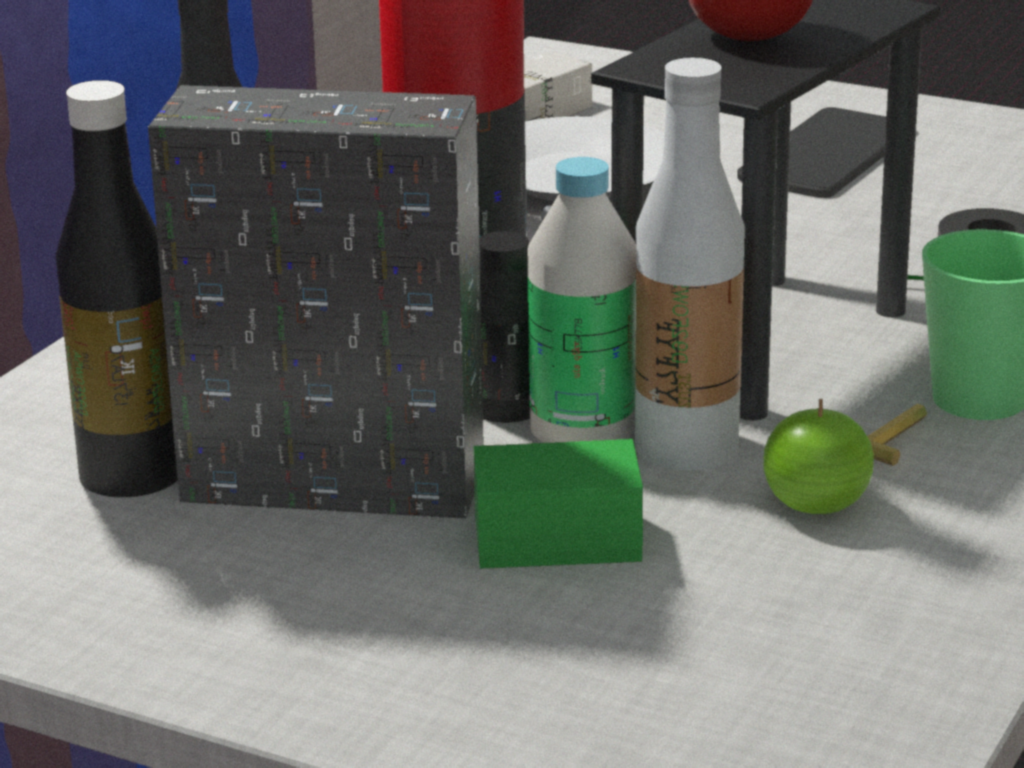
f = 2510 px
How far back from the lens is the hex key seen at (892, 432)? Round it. approximately 1.5 metres
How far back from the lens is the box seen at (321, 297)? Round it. approximately 1.3 metres
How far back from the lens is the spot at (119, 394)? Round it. approximately 1.4 metres
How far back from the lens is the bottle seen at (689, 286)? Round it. approximately 1.4 metres
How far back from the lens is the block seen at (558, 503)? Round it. approximately 1.3 metres
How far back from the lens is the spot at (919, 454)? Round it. approximately 1.4 metres
